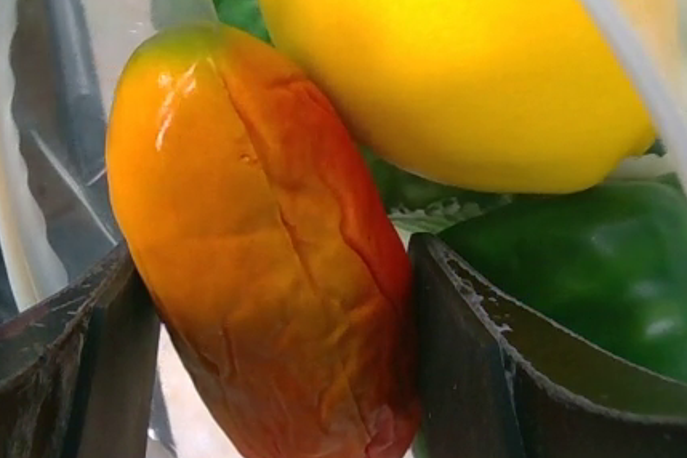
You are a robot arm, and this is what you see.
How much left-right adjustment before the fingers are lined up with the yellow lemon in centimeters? right 2.3
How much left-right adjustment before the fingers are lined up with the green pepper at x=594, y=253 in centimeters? right 5.6
